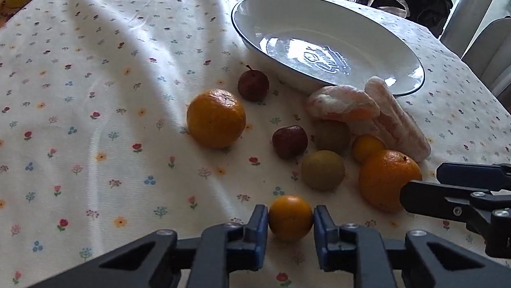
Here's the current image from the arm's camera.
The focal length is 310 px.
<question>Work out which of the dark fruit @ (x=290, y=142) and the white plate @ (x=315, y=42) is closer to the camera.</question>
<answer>dark fruit</answer>
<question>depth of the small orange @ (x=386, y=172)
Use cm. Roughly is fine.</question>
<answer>19</answer>
